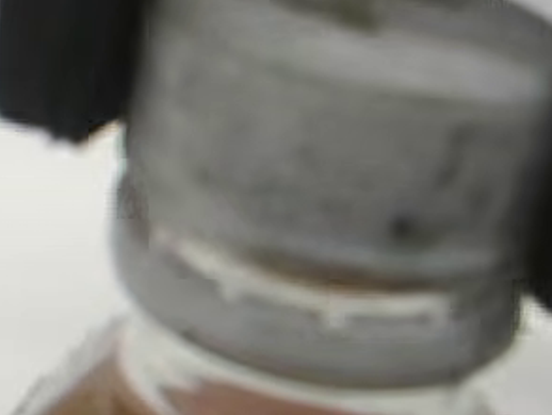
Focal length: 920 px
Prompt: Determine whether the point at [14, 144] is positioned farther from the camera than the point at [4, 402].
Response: yep

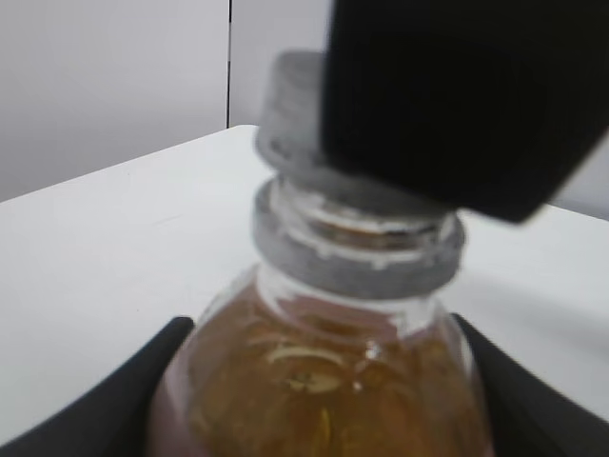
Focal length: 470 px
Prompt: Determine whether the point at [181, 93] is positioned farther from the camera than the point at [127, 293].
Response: yep

